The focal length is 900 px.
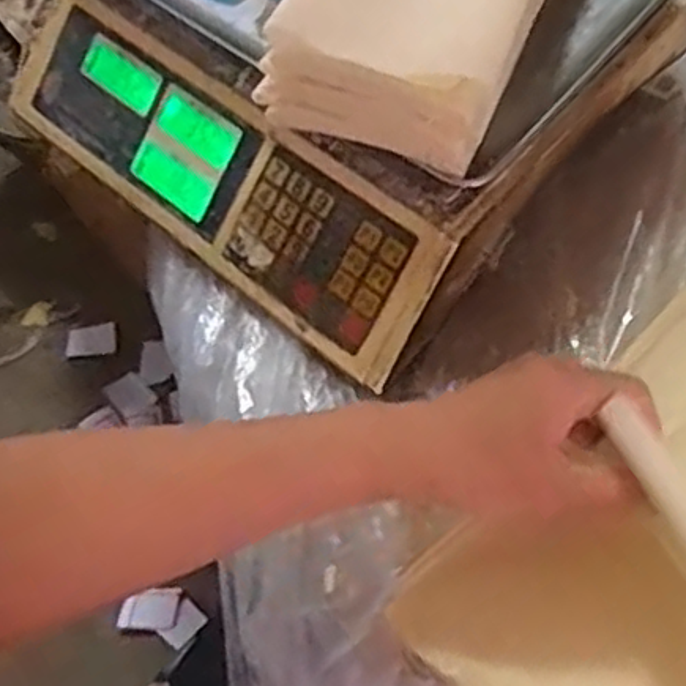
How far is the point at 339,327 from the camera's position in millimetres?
508

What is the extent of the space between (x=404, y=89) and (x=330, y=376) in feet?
0.557

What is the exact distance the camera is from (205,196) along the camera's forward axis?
1.814 feet

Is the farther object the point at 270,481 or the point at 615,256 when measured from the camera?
the point at 615,256

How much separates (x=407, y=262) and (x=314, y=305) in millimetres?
64

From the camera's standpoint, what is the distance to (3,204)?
1197 mm

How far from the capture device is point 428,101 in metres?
0.424

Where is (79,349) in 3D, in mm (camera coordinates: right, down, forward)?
(-307, 1, 1134)

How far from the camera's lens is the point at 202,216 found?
0.553 m

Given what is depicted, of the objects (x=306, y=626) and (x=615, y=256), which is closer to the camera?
(x=306, y=626)

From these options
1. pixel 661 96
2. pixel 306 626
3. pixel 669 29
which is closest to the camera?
pixel 306 626

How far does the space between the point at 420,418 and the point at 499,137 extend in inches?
6.59

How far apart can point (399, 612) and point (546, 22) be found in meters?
0.330

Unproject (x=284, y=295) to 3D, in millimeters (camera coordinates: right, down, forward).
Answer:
(-32, -29, 524)

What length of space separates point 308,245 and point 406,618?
0.203 meters

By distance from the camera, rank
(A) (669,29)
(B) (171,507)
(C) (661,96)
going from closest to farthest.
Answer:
(B) (171,507), (A) (669,29), (C) (661,96)

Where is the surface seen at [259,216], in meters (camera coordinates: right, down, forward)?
(-0.047, -0.074, 0.528)

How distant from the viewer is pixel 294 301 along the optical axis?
1.708 feet

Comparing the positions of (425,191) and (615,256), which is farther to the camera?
(615,256)

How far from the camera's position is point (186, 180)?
0.554m

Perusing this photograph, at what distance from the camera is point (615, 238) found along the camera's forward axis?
0.551 metres

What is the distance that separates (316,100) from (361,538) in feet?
0.747

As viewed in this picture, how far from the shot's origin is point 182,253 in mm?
569
